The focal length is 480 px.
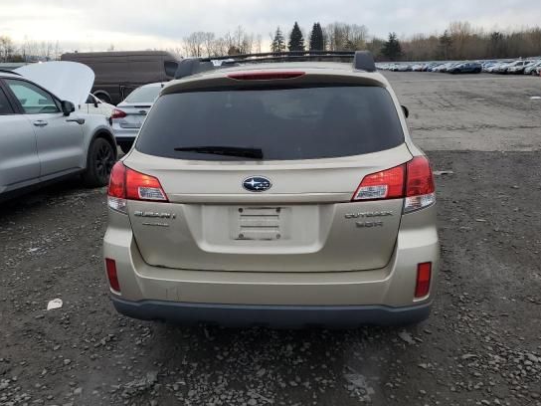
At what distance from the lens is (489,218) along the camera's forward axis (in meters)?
5.48

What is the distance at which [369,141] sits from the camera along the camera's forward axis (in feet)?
8.33

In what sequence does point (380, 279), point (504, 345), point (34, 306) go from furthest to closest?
point (34, 306), point (504, 345), point (380, 279)

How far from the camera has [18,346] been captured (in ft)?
10.6

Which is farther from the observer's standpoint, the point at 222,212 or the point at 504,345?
the point at 504,345

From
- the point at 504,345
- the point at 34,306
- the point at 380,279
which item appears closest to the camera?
the point at 380,279

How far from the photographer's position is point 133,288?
2.63m

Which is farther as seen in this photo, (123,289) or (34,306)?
(34,306)

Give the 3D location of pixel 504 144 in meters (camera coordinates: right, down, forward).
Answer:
(5.05, -1.25, 10.18)

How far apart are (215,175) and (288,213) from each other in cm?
42

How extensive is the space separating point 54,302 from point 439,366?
9.59 feet

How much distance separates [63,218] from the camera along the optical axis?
19.8 feet

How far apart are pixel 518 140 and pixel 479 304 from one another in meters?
8.35

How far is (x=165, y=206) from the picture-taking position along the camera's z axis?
2.50m

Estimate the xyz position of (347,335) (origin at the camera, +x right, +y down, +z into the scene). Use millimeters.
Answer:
(526, 907, 3225)

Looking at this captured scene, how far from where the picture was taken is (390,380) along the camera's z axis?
9.05ft

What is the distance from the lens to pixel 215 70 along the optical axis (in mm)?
3522

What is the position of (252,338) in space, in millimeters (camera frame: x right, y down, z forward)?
(-125, 924, 3235)

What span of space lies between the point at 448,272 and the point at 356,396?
191cm

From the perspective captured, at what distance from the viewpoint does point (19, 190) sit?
5710 millimetres

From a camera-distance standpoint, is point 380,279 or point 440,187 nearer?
point 380,279

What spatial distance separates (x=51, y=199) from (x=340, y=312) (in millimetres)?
5822

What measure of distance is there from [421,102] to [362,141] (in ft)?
60.8
